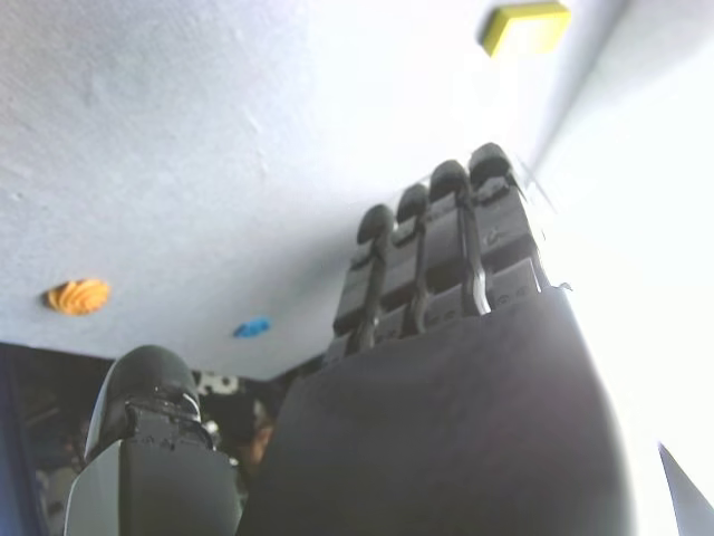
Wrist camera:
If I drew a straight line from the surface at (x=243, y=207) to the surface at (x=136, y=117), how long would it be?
~11.7 cm
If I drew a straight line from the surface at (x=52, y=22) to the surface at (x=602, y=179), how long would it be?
~54.9 cm
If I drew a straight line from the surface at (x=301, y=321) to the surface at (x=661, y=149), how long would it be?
~56.0 cm
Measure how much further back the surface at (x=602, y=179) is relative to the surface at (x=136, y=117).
~28.3 cm
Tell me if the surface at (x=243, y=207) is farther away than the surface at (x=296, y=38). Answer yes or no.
yes
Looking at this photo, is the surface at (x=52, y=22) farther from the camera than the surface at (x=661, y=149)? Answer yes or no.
no
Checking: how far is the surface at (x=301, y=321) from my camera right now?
~65.4 cm
